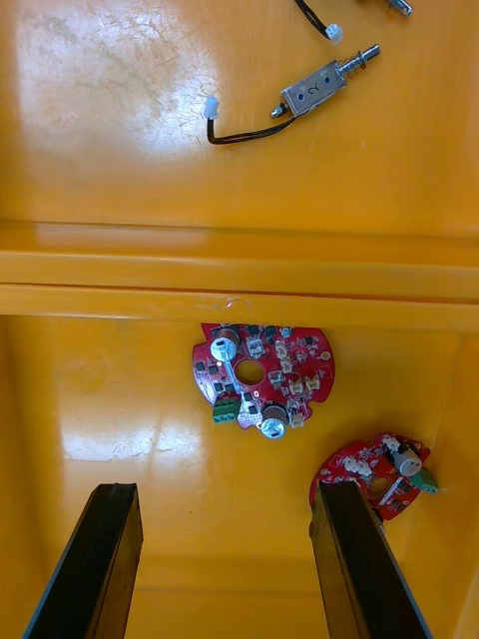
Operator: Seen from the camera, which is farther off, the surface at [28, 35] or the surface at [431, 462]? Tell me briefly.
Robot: Looks like the surface at [431, 462].
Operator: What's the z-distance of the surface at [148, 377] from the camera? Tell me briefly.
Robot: Roughly 0.267m from the viewpoint.
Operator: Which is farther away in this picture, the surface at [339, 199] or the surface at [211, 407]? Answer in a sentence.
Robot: The surface at [211, 407] is deeper.
